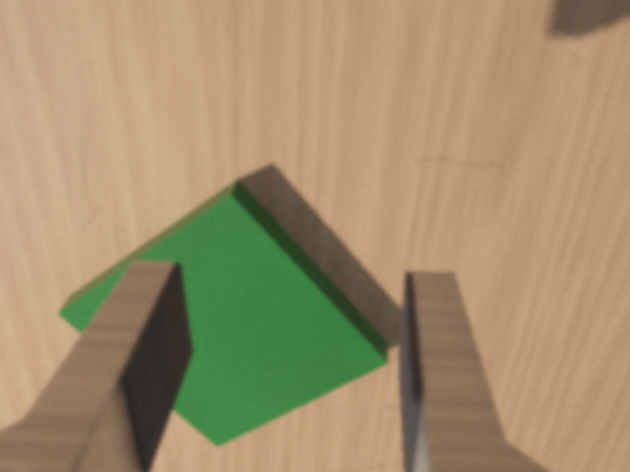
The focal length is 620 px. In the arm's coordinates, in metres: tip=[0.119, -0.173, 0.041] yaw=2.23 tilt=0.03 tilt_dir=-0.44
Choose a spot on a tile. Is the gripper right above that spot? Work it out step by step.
Tile: pixel (248, 318)
Going straight down, the gripper lands at: (327, 149)
Offset right in the image ≈ -0.021 m
Offset up in the image ≈ -0.048 m
Image right, in the arm's axes = (cos(yaw), sin(yaw)) = (cos(2.23), sin(2.23)) = (-0.612, 0.790)
Image up, in the arm's axes = (-sin(yaw), cos(yaw)) = (-0.790, -0.612)
Move = offset right · image right + offset up · image up = -0.021 · (-0.612, 0.790) + (-0.048) · (-0.790, -0.612) = (0.051, 0.013) m
Goal = tip + move = (0.119, -0.173) + (0.051, 0.013) = (0.170, -0.160) m
Distance to move = √(0.051² + 0.013²) = 0.053 m
Lined up (within 0.02 m)? 0.053 ≥ 0.02, so no
